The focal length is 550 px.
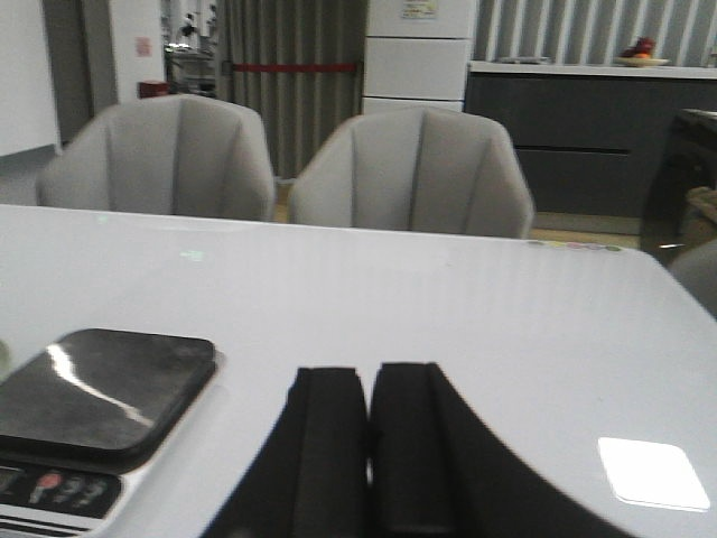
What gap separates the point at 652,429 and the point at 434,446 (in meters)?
0.44

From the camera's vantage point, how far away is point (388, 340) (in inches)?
22.44

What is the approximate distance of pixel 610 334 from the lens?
600 mm

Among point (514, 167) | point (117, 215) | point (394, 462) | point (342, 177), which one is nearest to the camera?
point (394, 462)

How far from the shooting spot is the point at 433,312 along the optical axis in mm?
634

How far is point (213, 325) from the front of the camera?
58.4 centimetres

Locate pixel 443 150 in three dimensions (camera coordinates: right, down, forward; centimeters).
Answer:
(18.2, -21.9, 114.7)

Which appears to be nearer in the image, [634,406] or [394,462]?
[394,462]

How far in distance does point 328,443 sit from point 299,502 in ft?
0.05

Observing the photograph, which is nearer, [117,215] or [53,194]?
[117,215]

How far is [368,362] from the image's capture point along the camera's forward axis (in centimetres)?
52.7

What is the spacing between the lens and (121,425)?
0.37 meters

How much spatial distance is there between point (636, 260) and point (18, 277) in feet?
2.74

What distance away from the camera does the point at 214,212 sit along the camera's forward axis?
3.928ft

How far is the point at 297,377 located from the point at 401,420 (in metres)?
0.03

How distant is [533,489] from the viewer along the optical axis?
0.239 ft

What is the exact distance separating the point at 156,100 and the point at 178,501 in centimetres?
105.9

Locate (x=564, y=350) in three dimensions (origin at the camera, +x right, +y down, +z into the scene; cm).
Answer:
(21.2, 9.6, 56.3)

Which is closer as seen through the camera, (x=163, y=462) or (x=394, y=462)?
(x=394, y=462)

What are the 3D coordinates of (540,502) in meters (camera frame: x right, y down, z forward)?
(0.023, 0.031, 0.070)

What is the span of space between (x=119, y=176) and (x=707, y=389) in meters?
1.12

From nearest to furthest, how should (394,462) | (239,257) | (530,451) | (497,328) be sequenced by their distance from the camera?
(394,462), (530,451), (497,328), (239,257)

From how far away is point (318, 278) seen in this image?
712mm
